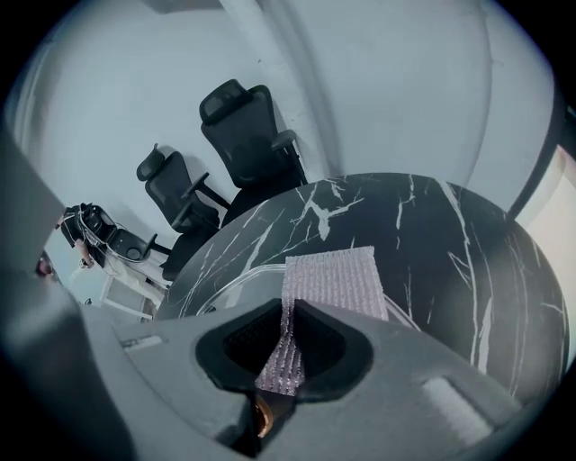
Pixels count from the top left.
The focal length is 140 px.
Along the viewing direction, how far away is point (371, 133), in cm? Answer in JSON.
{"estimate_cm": 53.7}
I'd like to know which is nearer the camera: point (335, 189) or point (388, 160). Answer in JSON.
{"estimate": "point (335, 189)"}
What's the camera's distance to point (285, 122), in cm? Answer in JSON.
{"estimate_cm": 61.5}
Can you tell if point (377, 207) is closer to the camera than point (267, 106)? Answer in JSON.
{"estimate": true}
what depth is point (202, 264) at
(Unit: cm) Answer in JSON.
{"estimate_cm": 25.4}
